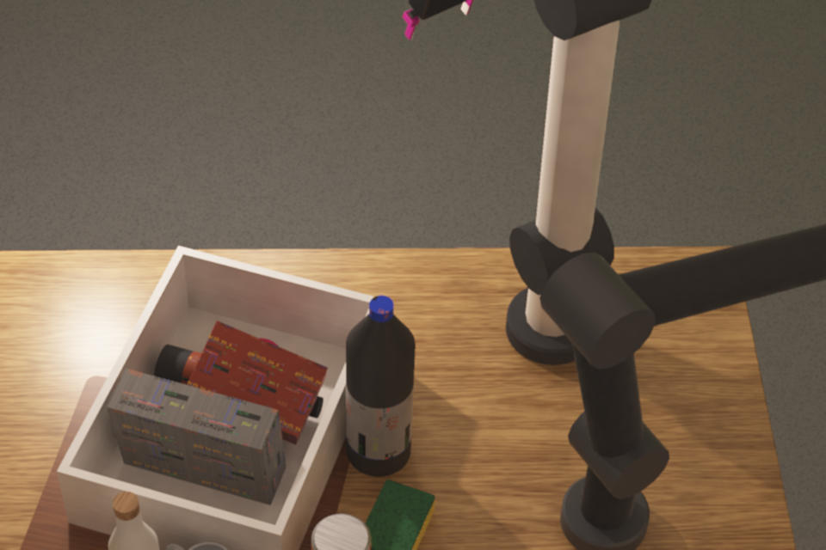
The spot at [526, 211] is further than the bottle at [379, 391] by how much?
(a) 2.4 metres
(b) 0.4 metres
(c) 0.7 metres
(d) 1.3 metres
(d) 1.3 metres
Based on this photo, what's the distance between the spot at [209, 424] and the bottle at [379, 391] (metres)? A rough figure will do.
0.2 metres.
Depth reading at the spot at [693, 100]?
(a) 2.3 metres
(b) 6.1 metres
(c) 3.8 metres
(c) 3.8 metres
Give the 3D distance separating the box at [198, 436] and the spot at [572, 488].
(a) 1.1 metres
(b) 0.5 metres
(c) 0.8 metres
(b) 0.5 metres
